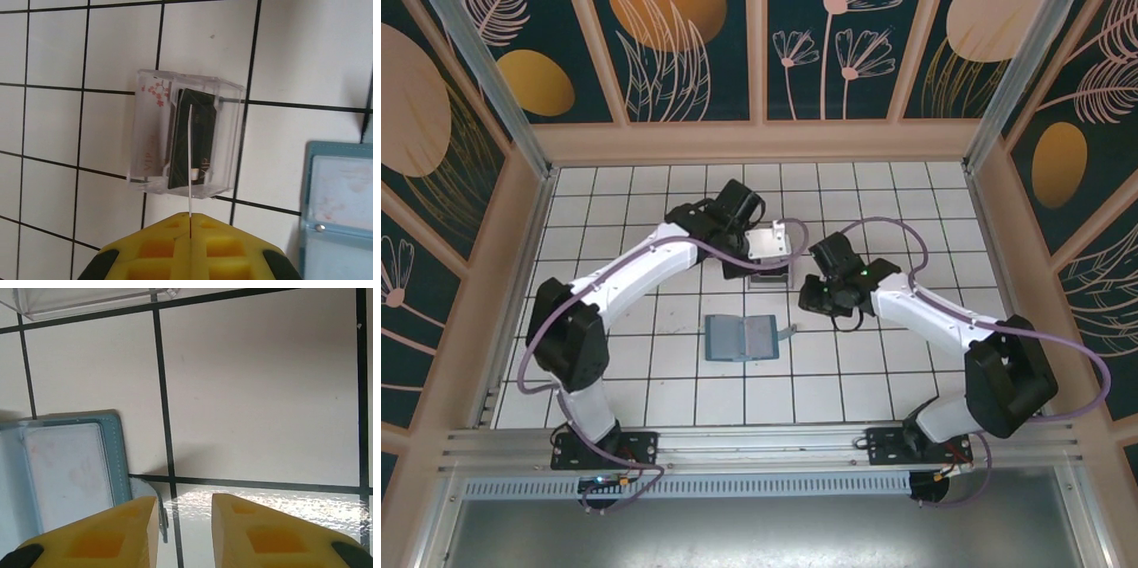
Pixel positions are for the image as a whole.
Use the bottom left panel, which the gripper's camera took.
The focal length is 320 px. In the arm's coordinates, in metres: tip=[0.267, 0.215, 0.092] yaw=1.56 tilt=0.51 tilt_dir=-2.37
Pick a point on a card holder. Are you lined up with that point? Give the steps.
Card holder: at (26, 481)
Going straight down, the gripper lands at: (239, 443)
Offset right in the image ≈ -0.148 m
Offset up in the image ≈ -0.037 m
Image right, in the arm's axes = (cos(yaw), sin(yaw)) = (cos(1.56), sin(1.56)) = (0.011, 1.000)
Image up, in the arm's axes = (-sin(yaw), cos(yaw)) = (-1.000, 0.011)
Move = offset right * image right + offset up * image up = -0.148 * (0.011, 1.000) + (-0.037) * (-1.000, 0.011) = (0.035, -0.148) m
New position = tip + move = (0.267, 0.215) + (0.035, -0.148) = (0.302, 0.067) m
Distance to move = sqrt(0.035^2 + (-0.148)^2) = 0.152 m
Lined up (within 0.02 m)? 0.152 >= 0.02, so no
